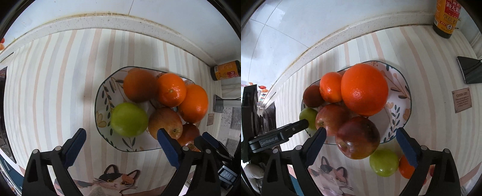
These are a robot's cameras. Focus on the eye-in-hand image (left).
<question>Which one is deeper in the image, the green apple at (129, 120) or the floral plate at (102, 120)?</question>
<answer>The floral plate.</answer>
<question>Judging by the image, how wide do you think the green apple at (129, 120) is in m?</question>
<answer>It's about 0.055 m across.</answer>
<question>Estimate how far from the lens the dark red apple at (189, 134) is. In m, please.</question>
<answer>Maybe 0.126 m.</answer>
